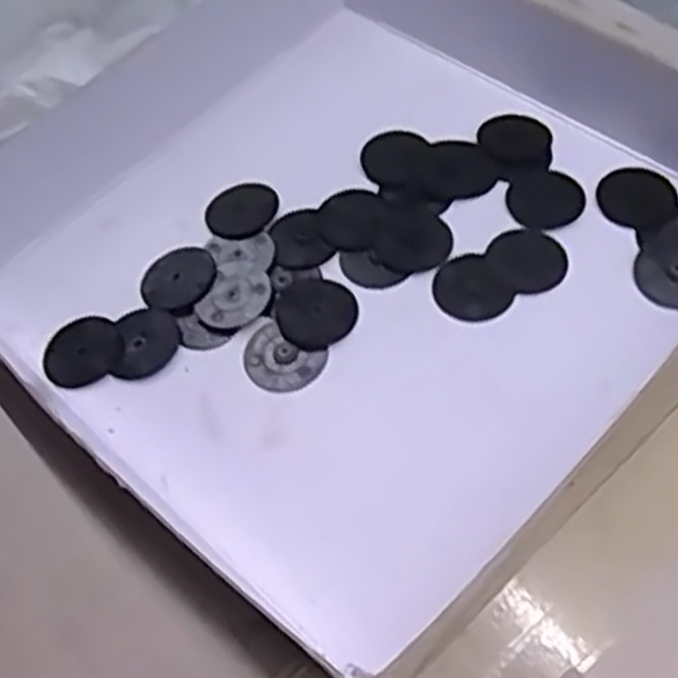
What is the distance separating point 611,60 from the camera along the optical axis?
295 mm

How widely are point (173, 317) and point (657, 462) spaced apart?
0.526 feet

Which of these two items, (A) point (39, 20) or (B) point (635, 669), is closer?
(B) point (635, 669)

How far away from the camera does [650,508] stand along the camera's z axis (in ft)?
0.794

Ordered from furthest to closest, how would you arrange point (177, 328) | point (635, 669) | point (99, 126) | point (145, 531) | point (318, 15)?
point (318, 15) → point (99, 126) → point (177, 328) → point (145, 531) → point (635, 669)

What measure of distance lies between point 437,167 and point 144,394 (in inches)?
5.19

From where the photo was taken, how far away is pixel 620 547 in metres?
0.238

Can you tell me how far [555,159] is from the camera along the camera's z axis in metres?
0.307

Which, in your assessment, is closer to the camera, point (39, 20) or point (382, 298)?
point (382, 298)

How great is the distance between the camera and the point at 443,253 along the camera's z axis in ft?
0.955

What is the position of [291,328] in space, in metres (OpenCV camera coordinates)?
(-0.016, -0.004, 0.284)

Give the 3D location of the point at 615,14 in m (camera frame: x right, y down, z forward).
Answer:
(0.114, -0.134, 0.347)

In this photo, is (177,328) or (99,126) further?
(99,126)

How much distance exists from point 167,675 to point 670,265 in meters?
0.197

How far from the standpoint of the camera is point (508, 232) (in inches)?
11.56

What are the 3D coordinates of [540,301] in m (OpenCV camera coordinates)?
(0.066, -0.012, 0.279)

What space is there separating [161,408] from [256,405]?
0.101 ft

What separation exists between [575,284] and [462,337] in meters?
0.042

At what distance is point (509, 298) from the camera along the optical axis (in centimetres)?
28.0

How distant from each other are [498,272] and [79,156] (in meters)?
0.167

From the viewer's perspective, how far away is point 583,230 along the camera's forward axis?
0.950 feet

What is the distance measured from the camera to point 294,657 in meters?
0.234

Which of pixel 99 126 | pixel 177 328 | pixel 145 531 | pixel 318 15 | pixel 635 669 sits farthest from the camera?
pixel 318 15
